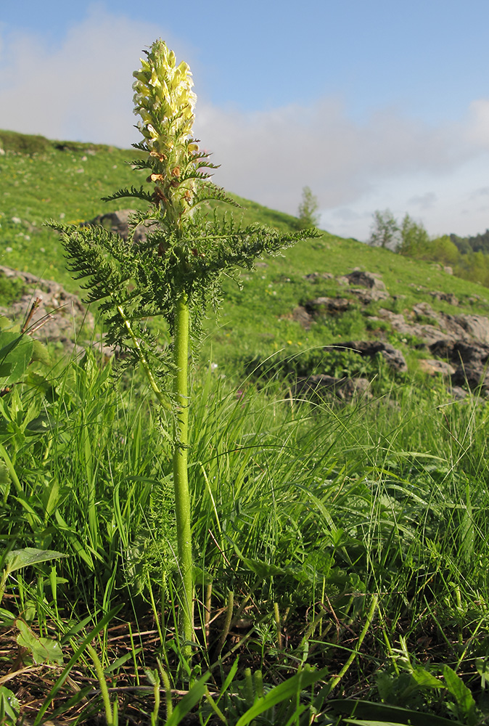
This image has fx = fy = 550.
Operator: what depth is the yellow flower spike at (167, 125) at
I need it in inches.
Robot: 16.0 inches
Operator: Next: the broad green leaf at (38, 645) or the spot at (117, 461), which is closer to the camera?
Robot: The broad green leaf at (38, 645)
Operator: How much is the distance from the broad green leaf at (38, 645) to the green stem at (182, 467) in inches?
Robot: 6.6 inches
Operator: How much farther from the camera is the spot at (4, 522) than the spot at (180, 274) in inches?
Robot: 4.0 inches
